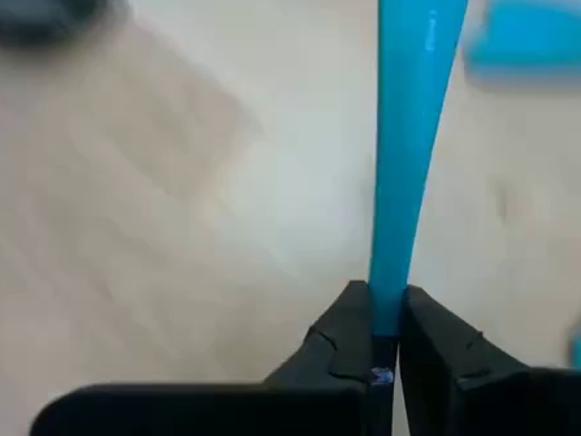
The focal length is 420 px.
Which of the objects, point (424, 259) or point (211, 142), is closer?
point (424, 259)

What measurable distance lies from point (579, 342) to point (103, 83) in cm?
22.3

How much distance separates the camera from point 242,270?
17.1 centimetres

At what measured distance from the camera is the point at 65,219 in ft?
0.610

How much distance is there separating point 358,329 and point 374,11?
0.156m

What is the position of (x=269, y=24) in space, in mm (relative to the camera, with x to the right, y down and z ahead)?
(-9, -86, 189)

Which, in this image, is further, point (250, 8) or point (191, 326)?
point (250, 8)

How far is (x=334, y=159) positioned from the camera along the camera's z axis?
173 mm

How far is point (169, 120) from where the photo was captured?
7.38 inches

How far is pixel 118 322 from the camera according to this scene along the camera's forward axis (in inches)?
6.86

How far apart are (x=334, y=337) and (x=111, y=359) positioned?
0.130 m

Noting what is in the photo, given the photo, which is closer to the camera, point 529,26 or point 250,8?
point 529,26

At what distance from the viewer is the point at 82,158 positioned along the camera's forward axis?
0.623ft

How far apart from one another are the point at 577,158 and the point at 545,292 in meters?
0.057

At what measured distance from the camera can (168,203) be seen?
0.592ft

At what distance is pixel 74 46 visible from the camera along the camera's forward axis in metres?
0.201

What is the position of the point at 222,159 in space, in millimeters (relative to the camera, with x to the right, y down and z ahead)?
(-27, -24, 181)

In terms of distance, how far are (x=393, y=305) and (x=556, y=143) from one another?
0.403ft

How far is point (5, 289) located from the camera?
0.184m

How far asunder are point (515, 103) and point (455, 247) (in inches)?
2.63

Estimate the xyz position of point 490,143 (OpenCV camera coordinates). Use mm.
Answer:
(82, -30, 165)
